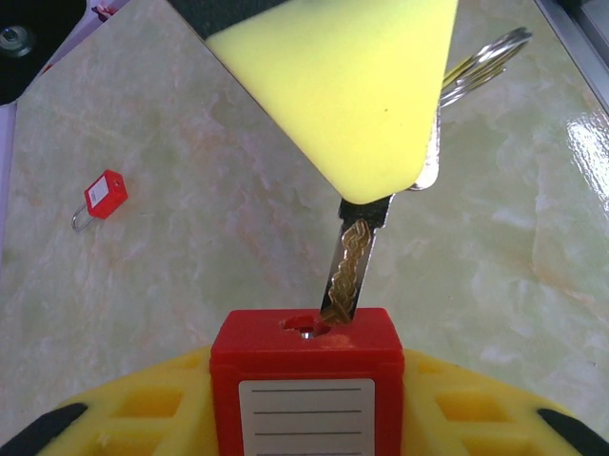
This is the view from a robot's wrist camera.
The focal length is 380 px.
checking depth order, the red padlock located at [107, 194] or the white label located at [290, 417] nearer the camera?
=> The white label
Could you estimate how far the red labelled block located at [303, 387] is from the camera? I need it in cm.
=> 7 cm
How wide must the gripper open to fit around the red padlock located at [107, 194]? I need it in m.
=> 0.04 m
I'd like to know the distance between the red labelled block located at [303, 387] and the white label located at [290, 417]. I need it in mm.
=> 7 mm
